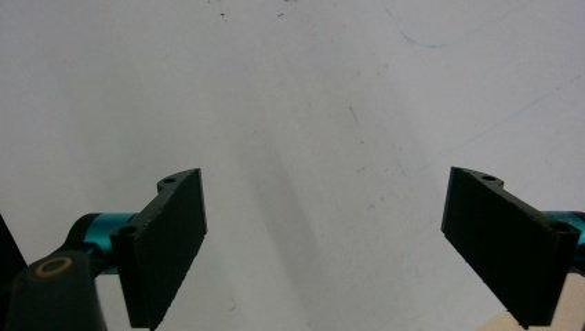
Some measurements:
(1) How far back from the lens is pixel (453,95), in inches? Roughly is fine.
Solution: 9 inches
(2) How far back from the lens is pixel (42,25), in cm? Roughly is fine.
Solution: 20 centimeters
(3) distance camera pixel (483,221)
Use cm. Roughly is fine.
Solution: 9 centimeters
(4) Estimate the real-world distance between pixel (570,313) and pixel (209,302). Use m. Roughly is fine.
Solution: 0.27 meters
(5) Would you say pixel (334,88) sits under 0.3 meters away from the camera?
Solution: yep
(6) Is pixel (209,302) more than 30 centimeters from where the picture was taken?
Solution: nope
